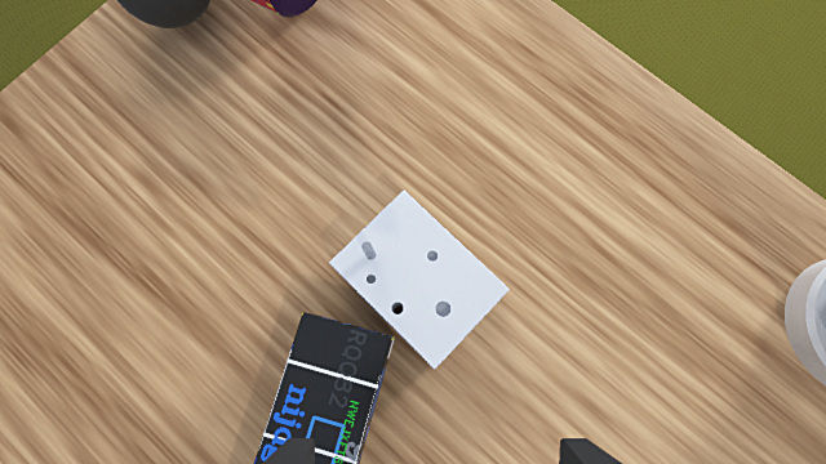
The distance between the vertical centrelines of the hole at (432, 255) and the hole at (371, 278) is 38 mm.
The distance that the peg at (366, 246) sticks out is 28 mm.
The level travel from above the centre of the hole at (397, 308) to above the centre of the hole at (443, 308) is 26 mm.
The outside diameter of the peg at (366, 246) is 6 mm.
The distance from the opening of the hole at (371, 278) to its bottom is 7 mm.
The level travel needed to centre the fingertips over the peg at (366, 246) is 83 mm.
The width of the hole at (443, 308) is 9 mm.
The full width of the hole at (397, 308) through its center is 7 mm.
